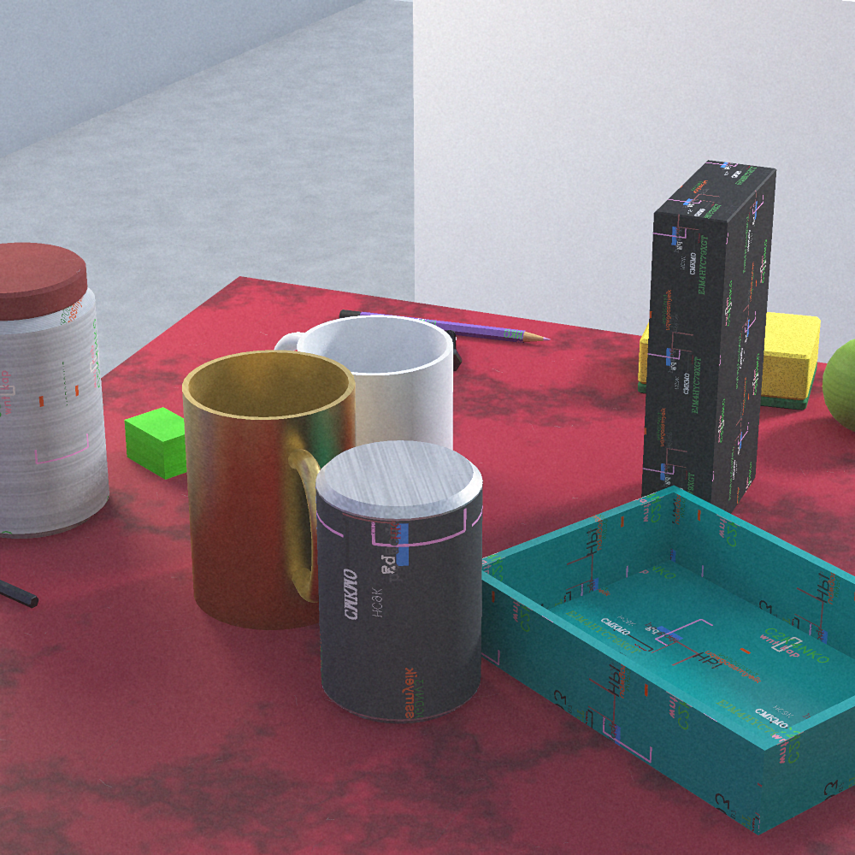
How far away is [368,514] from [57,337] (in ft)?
0.80

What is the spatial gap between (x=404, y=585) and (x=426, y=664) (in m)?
0.04

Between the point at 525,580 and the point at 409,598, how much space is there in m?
0.12

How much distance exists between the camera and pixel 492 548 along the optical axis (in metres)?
1.11

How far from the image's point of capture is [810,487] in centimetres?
117.6

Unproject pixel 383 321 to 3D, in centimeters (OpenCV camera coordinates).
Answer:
(-2.5, -6.0, 119.5)

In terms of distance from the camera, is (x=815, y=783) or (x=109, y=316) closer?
(x=815, y=783)

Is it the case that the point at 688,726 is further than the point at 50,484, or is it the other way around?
the point at 50,484

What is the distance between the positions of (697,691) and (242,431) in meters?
0.24

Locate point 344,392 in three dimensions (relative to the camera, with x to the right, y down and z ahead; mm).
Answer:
(-39, -16, 1018)

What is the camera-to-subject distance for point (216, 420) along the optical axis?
997 mm

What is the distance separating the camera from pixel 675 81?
65.33 inches

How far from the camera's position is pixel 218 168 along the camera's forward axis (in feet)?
15.47

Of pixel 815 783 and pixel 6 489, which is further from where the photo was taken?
pixel 6 489

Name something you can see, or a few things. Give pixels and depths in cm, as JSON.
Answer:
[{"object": "can", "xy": [399, 580], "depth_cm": 92.6}, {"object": "mug", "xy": [262, 480], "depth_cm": 100.4}]

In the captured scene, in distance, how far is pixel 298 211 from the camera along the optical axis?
444.9cm

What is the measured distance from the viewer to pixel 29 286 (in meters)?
1.07

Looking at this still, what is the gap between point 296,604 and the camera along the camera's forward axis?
1034mm
